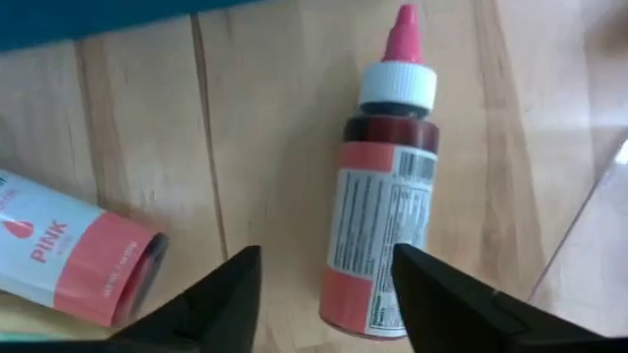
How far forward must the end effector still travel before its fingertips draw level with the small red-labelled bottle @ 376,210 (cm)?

Roughly 2 cm

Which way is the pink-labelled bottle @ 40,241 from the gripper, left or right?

Left

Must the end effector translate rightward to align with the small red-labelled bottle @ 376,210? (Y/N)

Y

